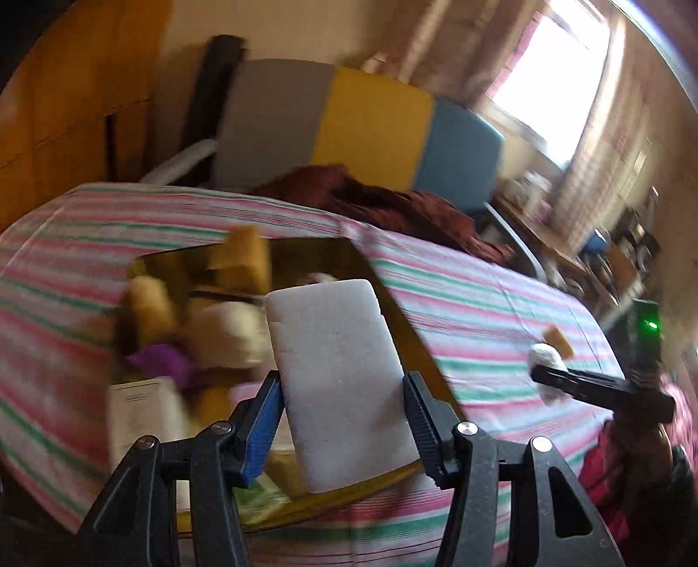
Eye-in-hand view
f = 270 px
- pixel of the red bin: No red bin in view.
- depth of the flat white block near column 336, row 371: 117 mm.
